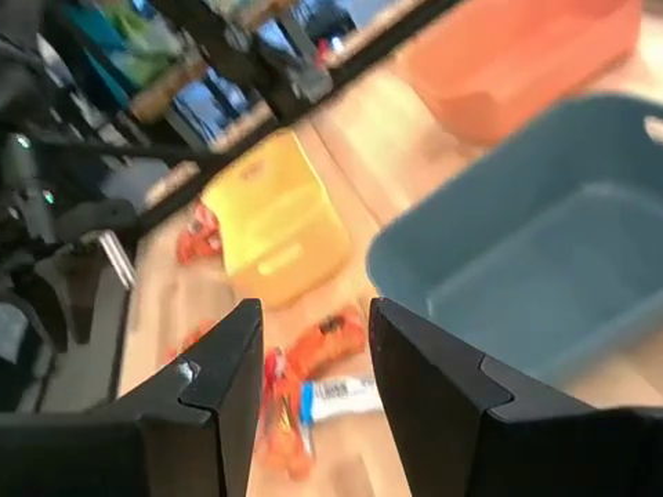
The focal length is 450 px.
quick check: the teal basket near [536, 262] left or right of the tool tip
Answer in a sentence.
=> To grasp the teal basket near [536, 262], the jaws have to slide right.
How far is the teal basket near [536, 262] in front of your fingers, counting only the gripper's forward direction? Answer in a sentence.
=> Along where the gripper points, the separation between its tips and the teal basket near [536, 262] is 20.7 cm.
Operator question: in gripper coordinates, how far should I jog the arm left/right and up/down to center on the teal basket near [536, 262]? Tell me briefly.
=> You'd move 17.4 cm to the right and 7.2 cm down.
